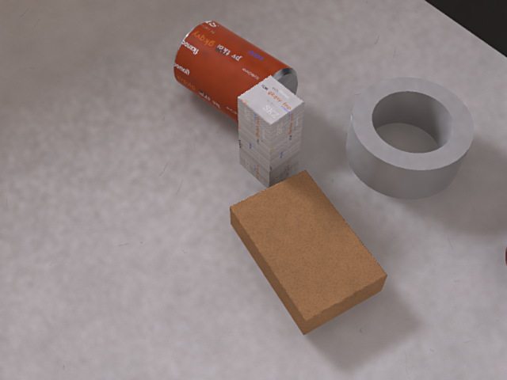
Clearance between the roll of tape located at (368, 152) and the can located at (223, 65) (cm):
6.2 cm
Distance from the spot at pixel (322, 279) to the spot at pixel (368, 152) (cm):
13.1 cm
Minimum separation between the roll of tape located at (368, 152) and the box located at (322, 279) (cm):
5.3 cm
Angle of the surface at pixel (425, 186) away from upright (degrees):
0°
